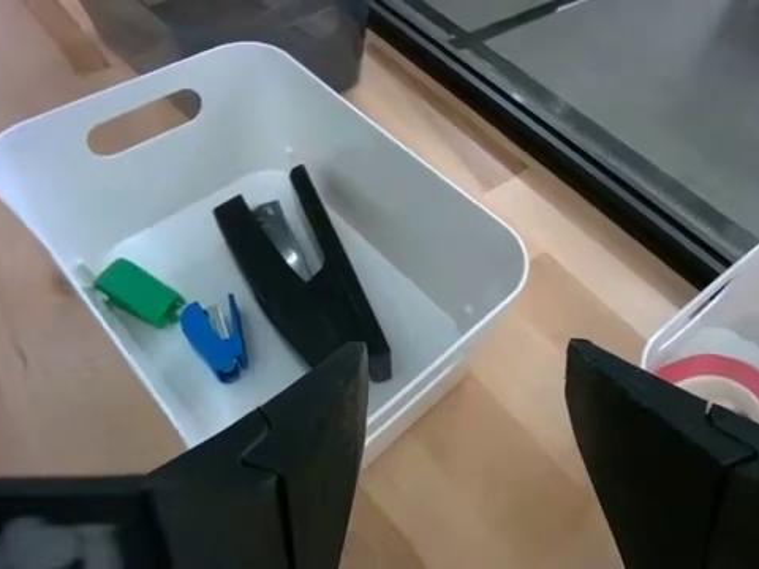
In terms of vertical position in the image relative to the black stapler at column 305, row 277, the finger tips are further down.
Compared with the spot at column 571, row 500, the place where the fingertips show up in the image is higher.
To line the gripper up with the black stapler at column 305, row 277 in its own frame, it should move 0.069 meters left and 0.027 meters down.
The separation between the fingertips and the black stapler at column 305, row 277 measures 0.154 meters.
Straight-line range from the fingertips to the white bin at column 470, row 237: 0.121 meters.
